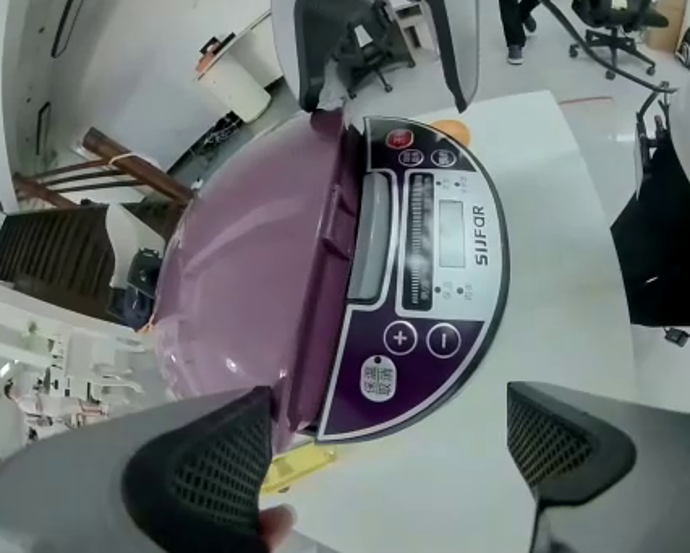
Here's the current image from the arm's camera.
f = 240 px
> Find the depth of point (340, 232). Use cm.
About 12.4 cm
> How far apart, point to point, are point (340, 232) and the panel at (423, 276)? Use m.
About 0.047 m
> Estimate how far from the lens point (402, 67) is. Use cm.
About 172.1 cm
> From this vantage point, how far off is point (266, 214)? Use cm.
About 11.7 cm
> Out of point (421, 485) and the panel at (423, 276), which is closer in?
The panel at (423, 276)
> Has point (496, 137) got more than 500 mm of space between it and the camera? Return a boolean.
False
